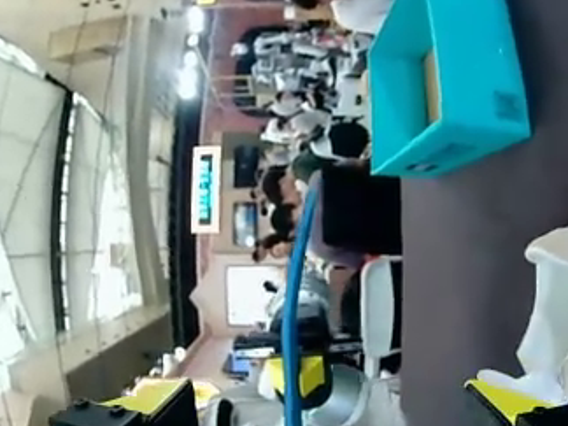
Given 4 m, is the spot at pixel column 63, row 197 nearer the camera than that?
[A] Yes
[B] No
[B] No
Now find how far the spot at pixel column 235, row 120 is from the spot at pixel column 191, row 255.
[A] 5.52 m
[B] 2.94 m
[B] 2.94 m
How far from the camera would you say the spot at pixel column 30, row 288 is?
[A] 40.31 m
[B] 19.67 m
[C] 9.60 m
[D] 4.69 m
[D] 4.69 m
